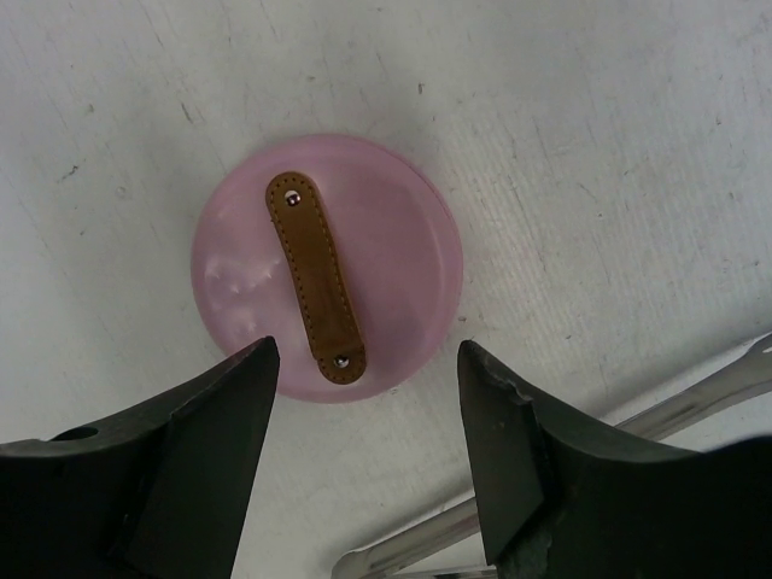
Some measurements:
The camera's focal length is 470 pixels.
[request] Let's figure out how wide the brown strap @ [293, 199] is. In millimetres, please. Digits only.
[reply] 18
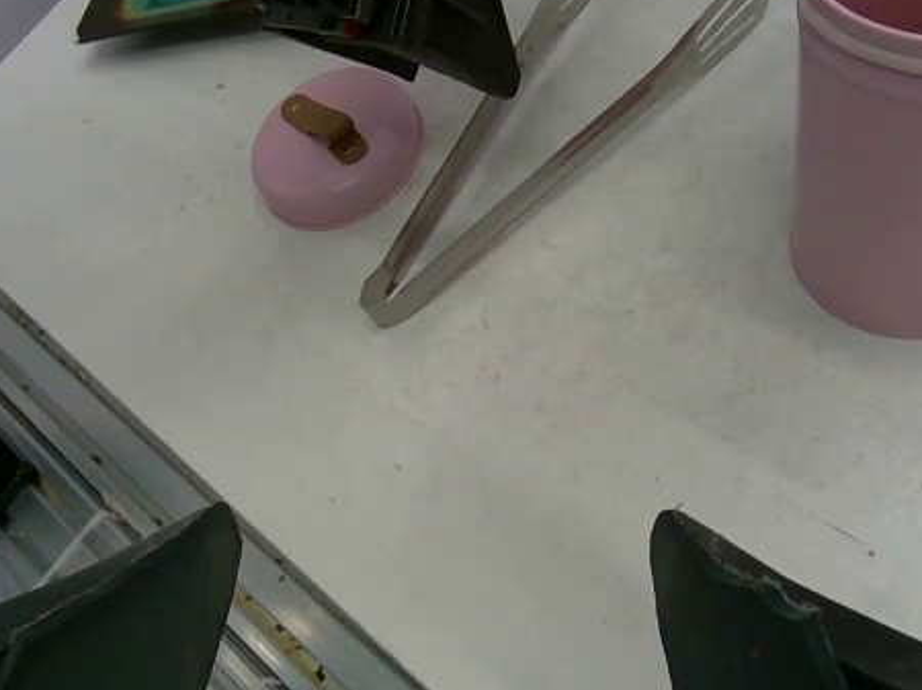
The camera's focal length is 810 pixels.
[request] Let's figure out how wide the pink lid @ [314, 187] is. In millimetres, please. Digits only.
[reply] 106
